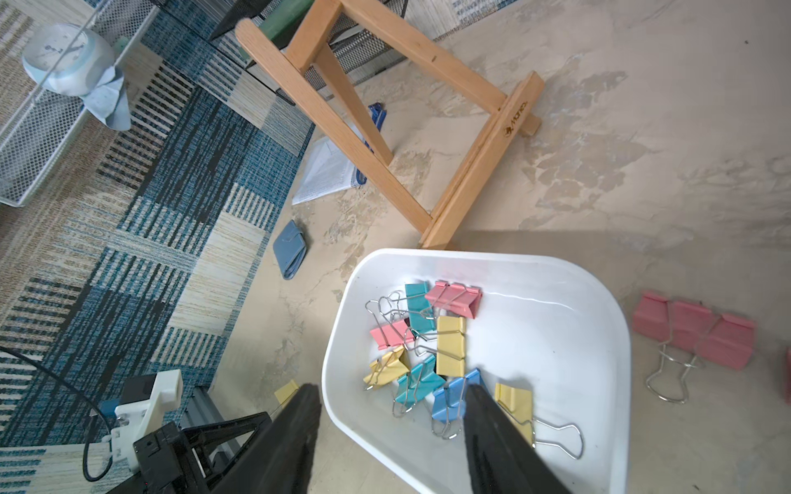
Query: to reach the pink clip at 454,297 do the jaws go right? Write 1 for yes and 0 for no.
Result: 1
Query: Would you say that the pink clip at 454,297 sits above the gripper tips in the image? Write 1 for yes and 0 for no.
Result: 1
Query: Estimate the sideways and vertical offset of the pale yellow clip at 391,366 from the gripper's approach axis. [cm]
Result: left by 0.1 / down by 15.2
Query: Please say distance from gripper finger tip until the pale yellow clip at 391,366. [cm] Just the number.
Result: 21.2
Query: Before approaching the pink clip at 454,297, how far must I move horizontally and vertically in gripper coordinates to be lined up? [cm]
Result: right by 6.2 / down by 8.1
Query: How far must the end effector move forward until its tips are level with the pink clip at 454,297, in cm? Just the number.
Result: 16.5
